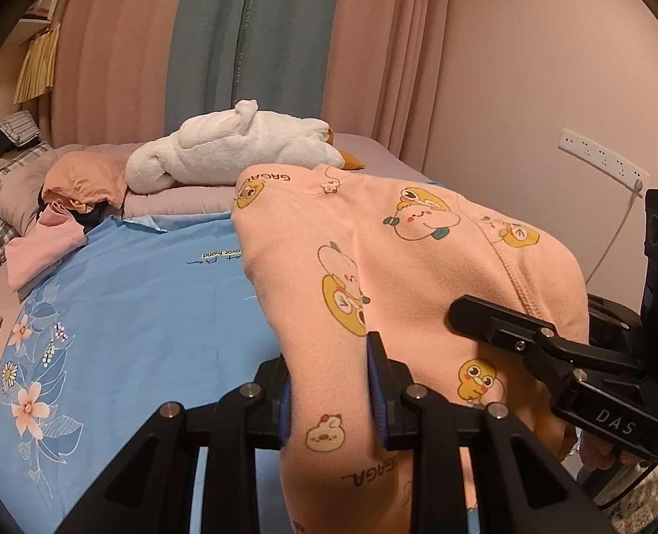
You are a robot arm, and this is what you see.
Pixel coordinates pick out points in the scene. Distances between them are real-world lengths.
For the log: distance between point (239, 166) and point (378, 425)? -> Straight line: 0.638 metres.
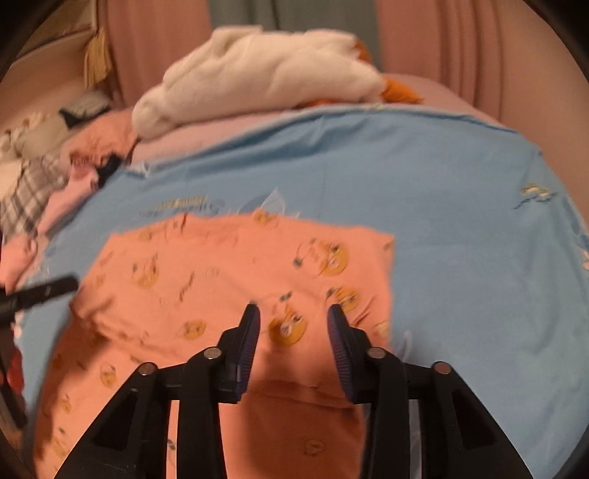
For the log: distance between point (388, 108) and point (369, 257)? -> Straight line: 0.283 metres.
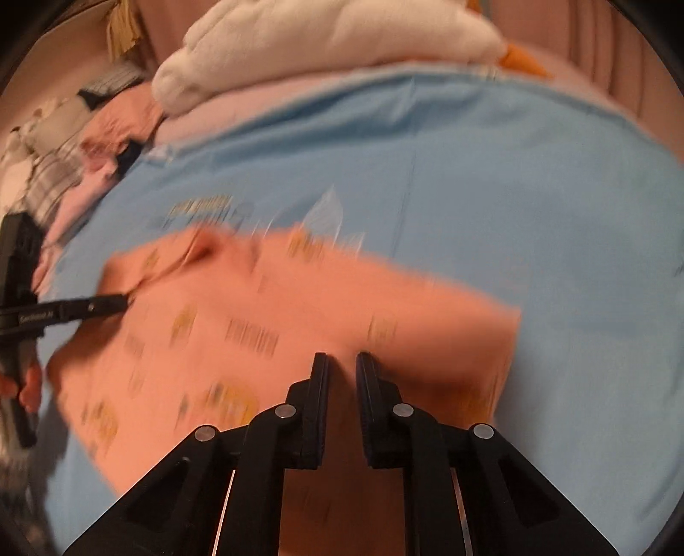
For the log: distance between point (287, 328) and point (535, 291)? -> Straight line: 0.140 metres.
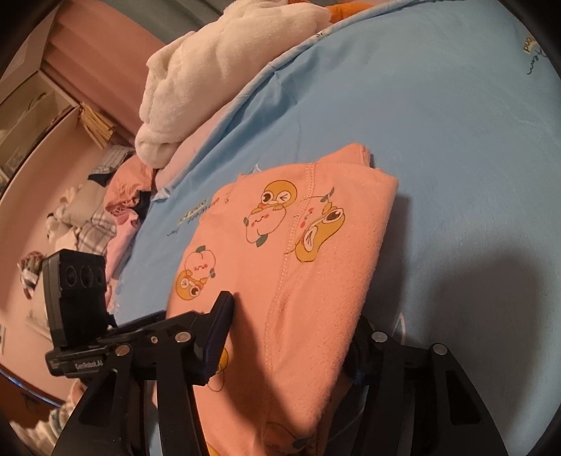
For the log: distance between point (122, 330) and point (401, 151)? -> Straight line: 0.277 metres.
